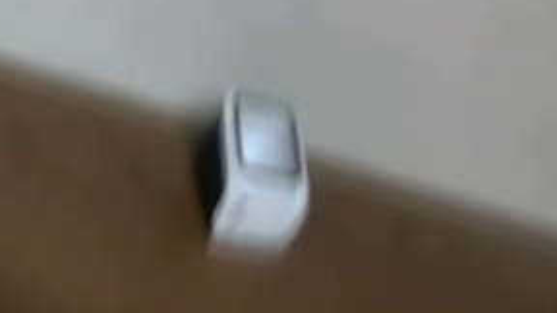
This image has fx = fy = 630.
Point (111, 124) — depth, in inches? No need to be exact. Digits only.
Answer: 24
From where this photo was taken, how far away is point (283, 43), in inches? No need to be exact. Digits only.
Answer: 25
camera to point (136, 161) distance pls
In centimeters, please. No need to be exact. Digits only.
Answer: 60
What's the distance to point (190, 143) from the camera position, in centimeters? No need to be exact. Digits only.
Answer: 67
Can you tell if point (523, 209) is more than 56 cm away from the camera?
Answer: Yep.
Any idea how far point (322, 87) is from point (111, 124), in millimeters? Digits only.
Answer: 230
